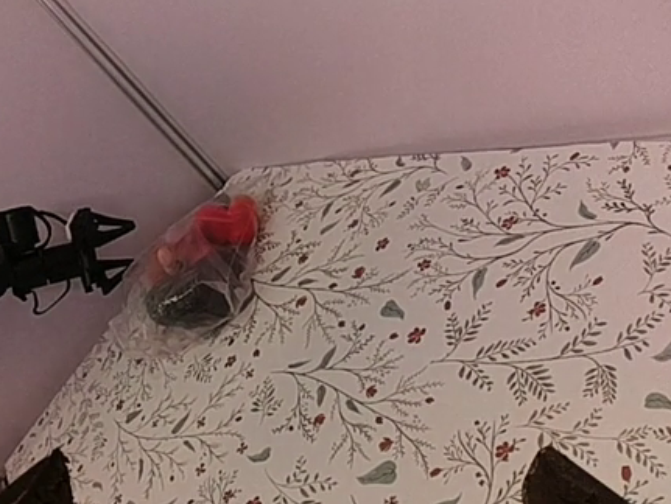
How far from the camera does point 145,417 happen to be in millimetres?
602

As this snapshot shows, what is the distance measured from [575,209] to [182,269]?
19.39 inches

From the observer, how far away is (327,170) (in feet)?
2.50

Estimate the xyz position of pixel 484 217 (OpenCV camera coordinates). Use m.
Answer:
(0.142, -0.032, 0.492)

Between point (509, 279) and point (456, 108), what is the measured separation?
0.22m

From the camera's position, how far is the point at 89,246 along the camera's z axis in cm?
72.5

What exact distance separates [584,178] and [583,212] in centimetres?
4.3

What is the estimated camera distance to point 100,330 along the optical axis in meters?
0.91

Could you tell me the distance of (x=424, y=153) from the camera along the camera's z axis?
0.65m

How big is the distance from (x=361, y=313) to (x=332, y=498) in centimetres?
18.7

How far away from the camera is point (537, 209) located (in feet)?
1.49

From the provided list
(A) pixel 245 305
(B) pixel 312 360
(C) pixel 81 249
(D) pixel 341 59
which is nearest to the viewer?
(B) pixel 312 360

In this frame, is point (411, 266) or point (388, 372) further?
point (411, 266)

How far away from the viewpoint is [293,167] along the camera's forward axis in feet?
2.76

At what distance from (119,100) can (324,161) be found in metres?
0.43

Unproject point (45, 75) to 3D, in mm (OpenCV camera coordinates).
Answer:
(-514, -312, 810)

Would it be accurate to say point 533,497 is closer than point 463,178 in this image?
Yes

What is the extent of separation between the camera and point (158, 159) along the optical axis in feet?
3.17

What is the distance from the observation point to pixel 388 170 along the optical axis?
0.66 meters

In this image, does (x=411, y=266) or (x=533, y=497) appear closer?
(x=533, y=497)

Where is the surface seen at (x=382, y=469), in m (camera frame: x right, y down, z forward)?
(0.036, 0.161, 0.371)

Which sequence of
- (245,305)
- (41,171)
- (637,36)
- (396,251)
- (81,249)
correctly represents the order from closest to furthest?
1. (637,36)
2. (396,251)
3. (245,305)
4. (81,249)
5. (41,171)

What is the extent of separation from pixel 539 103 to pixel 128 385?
620 millimetres
